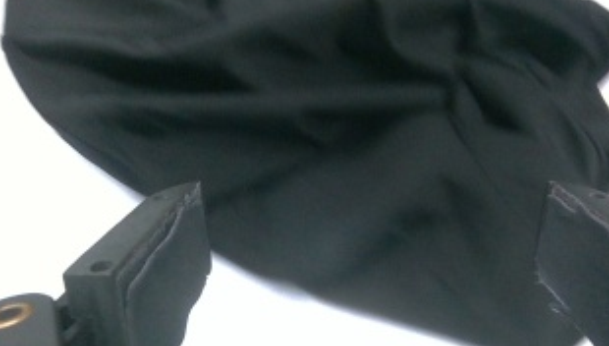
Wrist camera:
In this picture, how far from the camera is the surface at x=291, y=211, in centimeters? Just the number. 17.2
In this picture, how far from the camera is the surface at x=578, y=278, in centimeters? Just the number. 7.9
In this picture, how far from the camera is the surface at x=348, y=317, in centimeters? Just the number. 14.9
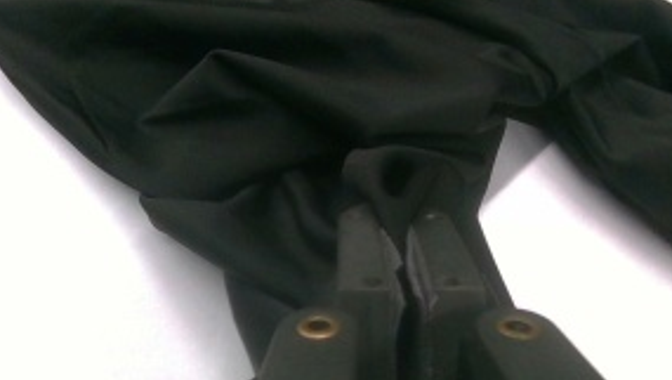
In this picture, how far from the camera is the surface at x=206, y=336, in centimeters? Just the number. 15.5
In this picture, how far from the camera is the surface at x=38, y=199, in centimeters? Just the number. 17.2
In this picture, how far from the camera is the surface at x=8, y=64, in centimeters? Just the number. 19.1
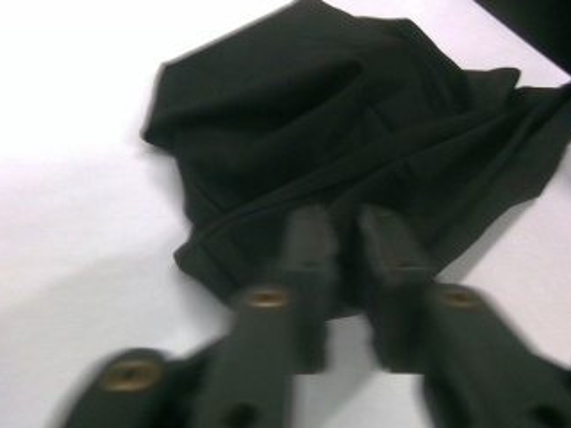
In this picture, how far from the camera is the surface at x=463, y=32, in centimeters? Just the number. 40.6
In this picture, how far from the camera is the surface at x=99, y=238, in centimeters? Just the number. 15.9
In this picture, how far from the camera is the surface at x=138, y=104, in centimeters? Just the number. 20.7
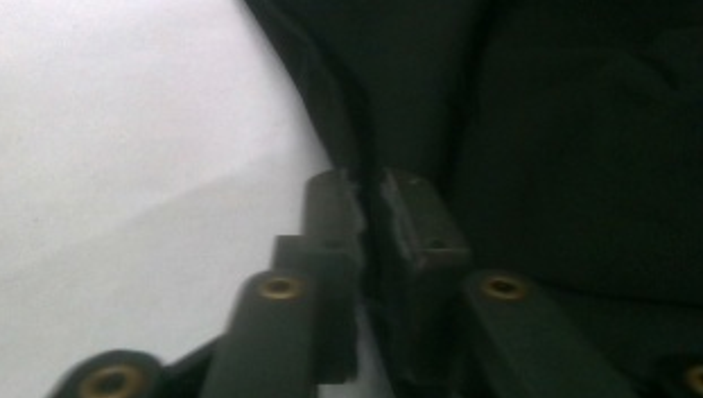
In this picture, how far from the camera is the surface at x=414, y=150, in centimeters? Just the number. 12.6
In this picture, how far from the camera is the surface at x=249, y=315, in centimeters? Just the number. 6.4
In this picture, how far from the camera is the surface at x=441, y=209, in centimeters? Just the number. 8.8
